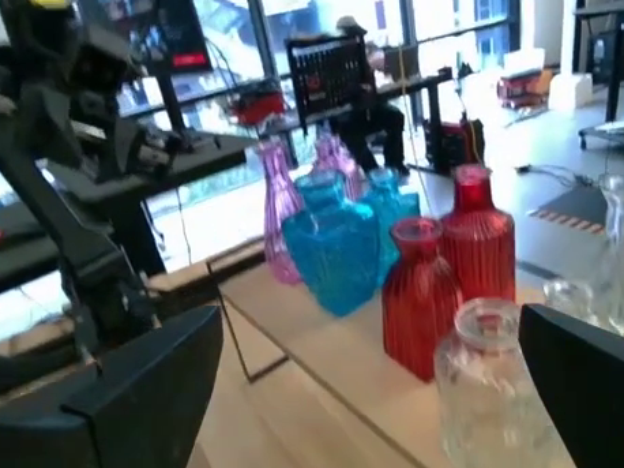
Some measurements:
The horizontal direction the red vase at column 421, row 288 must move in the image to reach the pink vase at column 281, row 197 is left.
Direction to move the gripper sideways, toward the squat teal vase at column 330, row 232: left.
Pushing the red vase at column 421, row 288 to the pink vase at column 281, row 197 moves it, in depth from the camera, farther
